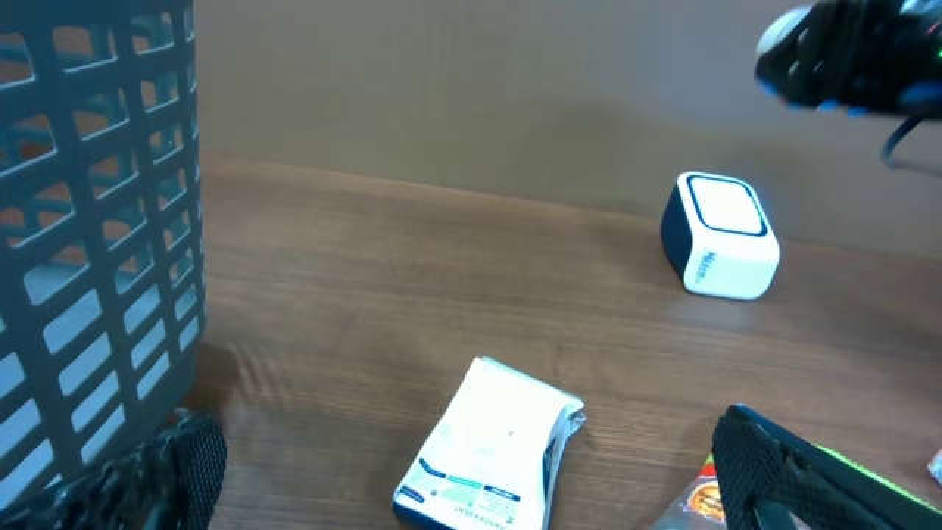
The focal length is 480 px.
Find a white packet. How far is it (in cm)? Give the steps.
Position in the image: (479, 483)
Endpoints: (431, 431), (554, 486)
Size in pixels = sqrt((554 - 431)**2 + (486 - 431)**2) = 135 px
Actual size ~ 7.4 cm
Depth = focal length * actual size / size in pixels = 480 * 7.4 / 135 = 26.3 cm
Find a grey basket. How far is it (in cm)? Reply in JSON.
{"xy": [103, 278], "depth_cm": 18.8}
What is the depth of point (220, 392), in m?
0.306
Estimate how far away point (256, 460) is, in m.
0.270
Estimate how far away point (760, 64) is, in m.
0.370
